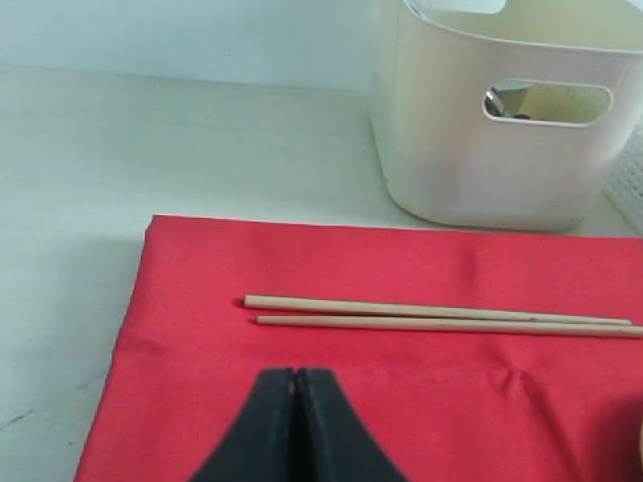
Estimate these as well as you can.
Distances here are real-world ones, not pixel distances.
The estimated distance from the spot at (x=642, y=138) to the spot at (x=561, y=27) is thirteen centimetres.
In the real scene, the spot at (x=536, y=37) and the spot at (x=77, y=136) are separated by forty-one centimetres, point to point.
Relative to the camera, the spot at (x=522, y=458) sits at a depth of thirty-two centimetres.
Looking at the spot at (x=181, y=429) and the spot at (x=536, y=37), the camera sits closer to the spot at (x=181, y=429).
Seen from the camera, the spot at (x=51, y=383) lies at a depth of thirty-three centimetres.
